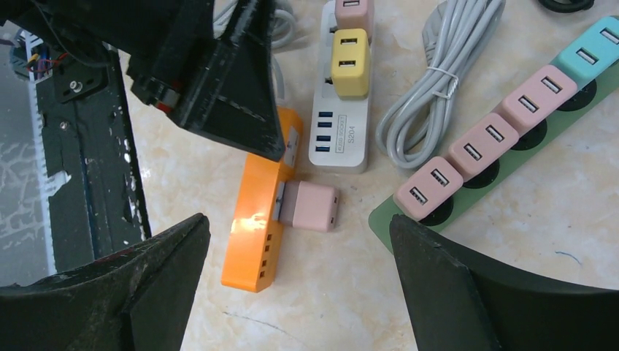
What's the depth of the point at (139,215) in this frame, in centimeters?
34.3 centimeters
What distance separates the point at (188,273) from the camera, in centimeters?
12.3 centimeters
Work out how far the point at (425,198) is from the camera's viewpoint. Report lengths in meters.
0.203 meters
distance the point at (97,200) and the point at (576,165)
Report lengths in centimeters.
47.1 centimeters
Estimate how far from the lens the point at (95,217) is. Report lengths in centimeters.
35.3 centimeters
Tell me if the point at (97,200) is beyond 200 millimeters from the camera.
yes
